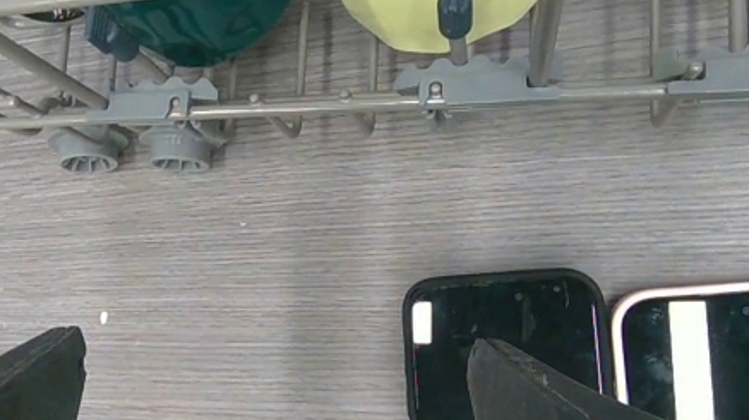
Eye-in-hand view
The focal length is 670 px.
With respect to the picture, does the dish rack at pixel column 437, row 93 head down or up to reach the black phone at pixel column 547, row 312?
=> Down
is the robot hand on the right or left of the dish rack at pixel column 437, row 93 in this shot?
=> Left
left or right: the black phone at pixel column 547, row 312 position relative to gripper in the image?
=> Right
